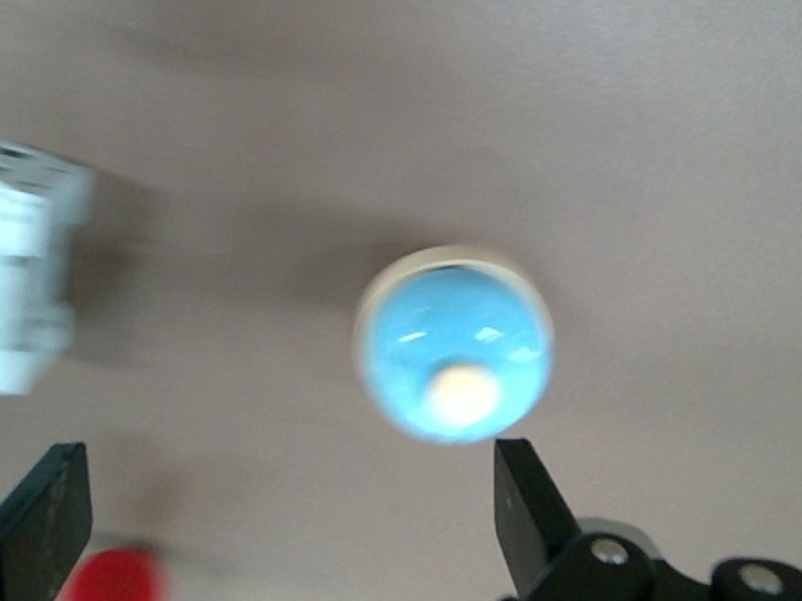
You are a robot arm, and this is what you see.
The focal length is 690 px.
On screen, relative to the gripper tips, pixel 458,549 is lower.
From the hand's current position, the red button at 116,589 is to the left.
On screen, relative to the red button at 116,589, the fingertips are higher.
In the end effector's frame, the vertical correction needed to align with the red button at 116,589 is 10.0 centimeters down.
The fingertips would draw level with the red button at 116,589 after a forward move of 8.9 centimeters.
